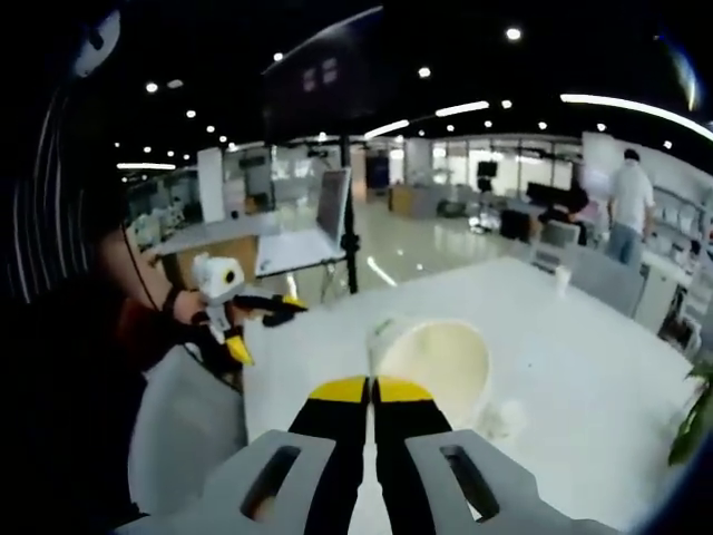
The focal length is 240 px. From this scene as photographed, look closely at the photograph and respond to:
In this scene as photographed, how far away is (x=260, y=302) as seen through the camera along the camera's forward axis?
39.6cm

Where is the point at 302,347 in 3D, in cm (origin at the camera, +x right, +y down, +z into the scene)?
(-15.6, 18.0, 52.8)

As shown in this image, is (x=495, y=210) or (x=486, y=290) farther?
(x=495, y=210)

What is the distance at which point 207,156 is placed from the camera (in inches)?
190.79

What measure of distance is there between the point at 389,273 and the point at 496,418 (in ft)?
8.796

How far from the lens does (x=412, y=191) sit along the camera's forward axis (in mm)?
5161

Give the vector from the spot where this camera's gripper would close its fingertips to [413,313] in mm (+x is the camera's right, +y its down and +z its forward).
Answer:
(118, 64, 524)

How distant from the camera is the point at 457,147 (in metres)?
5.224

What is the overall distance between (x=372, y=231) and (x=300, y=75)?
4200 millimetres

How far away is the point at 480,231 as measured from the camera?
4627mm

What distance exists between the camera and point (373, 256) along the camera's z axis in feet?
11.385

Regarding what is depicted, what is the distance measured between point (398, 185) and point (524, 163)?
3.338 meters

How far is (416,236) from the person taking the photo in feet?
14.161

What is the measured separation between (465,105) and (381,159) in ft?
9.575

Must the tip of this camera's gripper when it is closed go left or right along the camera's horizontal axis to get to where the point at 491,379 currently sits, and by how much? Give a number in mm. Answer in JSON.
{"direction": "right", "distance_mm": 246}

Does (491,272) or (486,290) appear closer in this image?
(486,290)

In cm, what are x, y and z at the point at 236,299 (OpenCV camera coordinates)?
(-23.5, 5.0, 37.6)

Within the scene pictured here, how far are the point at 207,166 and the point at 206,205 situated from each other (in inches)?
43.78

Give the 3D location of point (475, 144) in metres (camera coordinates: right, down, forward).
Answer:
(2.766, -3.287, 5.034)

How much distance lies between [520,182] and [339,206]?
19.733 ft

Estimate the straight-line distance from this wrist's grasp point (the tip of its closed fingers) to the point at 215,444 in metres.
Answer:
0.357

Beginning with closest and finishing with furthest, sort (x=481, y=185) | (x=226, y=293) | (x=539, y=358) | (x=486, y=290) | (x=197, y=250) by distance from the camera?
(x=226, y=293)
(x=539, y=358)
(x=486, y=290)
(x=197, y=250)
(x=481, y=185)

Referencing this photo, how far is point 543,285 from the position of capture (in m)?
0.756

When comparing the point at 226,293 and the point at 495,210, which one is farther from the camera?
the point at 495,210

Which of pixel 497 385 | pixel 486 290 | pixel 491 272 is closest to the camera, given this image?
pixel 497 385

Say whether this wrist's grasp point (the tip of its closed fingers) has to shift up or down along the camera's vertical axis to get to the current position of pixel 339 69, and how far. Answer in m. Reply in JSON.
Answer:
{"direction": "up", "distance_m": 0.565}

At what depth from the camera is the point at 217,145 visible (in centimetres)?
480.5
